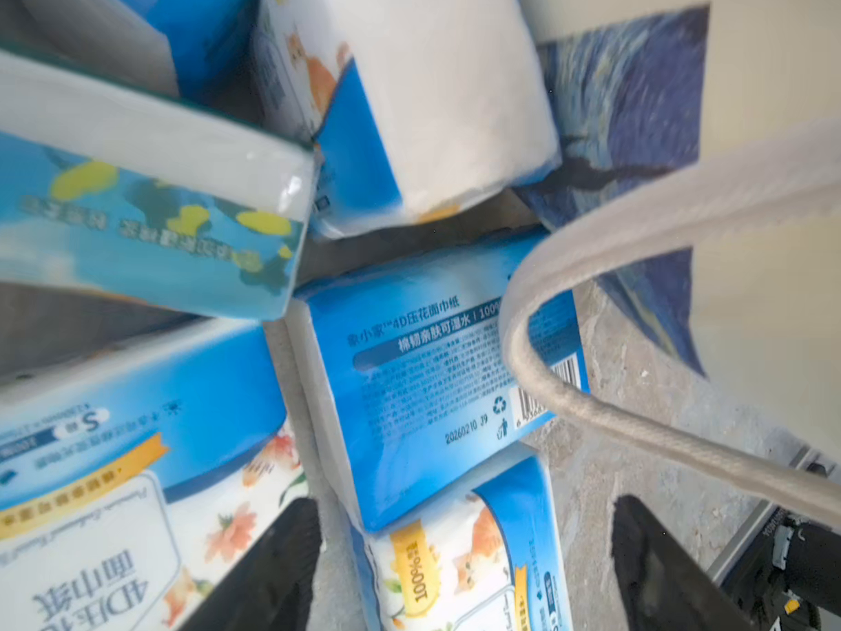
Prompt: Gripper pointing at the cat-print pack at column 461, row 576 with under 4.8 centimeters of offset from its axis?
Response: no

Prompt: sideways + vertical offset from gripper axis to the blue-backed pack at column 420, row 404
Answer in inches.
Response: The gripper should go 0.8 inches to the left and 2.0 inches down.

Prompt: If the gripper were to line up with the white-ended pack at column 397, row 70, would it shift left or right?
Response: For the white-ended pack at column 397, row 70, it's left.

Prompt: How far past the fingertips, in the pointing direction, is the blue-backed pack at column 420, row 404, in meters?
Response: 0.082 meters along the approach axis.

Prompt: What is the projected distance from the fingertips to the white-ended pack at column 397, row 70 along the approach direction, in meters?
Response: 0.072 meters more.

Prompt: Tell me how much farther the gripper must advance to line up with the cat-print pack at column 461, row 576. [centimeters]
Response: I'd say 5.6 centimeters.

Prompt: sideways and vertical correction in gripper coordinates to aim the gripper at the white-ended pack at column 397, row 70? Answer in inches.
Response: The in-plane displacement from the gripper axis to the white-ended pack at column 397, row 70 amounts to 0.8 inches to the left and 2.8 inches up.

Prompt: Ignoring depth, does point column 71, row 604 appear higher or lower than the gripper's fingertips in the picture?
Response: Point column 71, row 604 is lower in the picture.

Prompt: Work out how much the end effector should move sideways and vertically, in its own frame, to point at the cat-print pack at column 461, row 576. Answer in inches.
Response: Aligning the claw with the cat-print pack at column 461, row 576 in the end effector's frame takes 0.1 inches to the left and 4.6 inches down.

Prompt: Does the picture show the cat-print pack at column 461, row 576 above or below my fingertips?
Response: In the picture, the cat-print pack at column 461, row 576 is below the fingertips.

